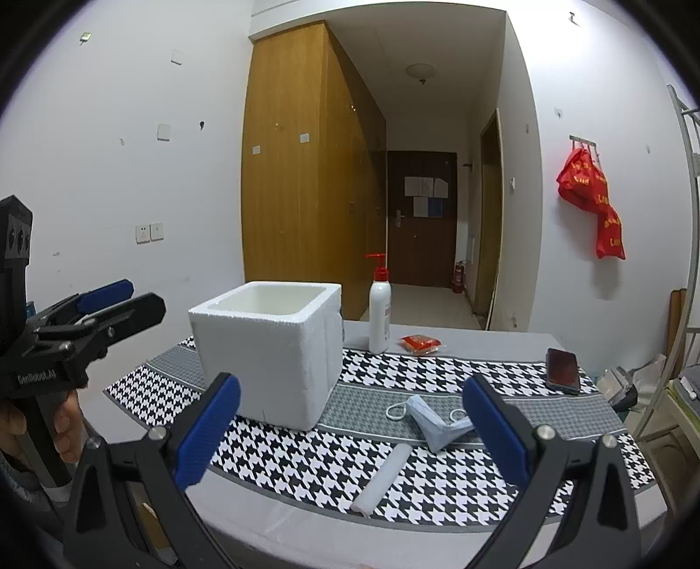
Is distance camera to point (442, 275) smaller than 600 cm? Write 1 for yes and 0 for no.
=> 1
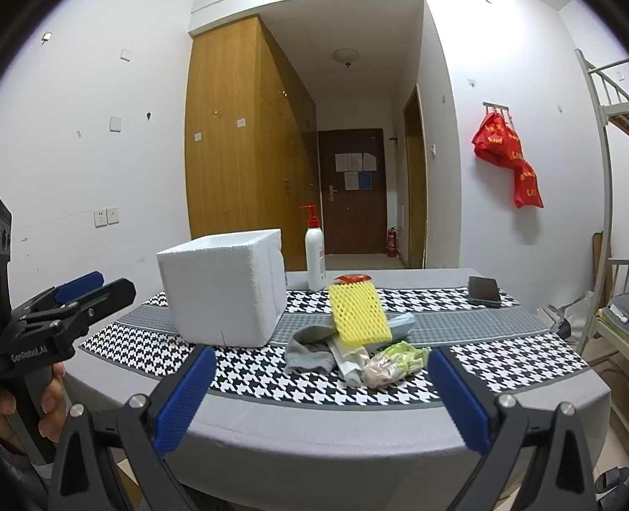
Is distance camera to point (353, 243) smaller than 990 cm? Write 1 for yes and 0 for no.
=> 1
